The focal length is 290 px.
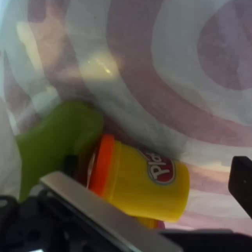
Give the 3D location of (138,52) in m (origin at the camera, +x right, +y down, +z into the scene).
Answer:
(0.007, -0.039, 0.154)

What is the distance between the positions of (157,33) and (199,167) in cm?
9.5

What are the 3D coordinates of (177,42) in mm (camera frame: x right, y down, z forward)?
(26, -42, 147)

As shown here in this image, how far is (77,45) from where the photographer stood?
158 mm

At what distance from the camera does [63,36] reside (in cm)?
15.6

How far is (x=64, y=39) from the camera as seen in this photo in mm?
157

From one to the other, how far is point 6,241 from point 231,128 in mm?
136

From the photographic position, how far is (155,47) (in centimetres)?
15.1

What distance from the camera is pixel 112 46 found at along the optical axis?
15.4 cm

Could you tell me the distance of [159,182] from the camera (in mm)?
170

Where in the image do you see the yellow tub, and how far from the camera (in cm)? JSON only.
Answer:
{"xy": [147, 183], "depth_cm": 16.7}

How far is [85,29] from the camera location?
0.151 m

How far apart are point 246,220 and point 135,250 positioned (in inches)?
6.74

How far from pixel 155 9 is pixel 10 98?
114 mm

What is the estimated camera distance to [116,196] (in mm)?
161
